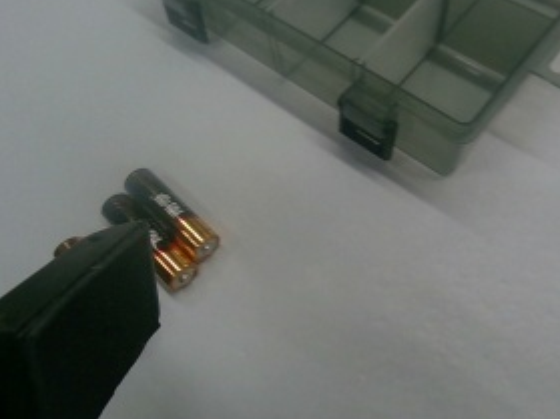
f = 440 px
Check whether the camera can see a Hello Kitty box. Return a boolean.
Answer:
False
The spot at <490, 281>: less than 0.3 metres from camera? Return a boolean.
Answer:
True
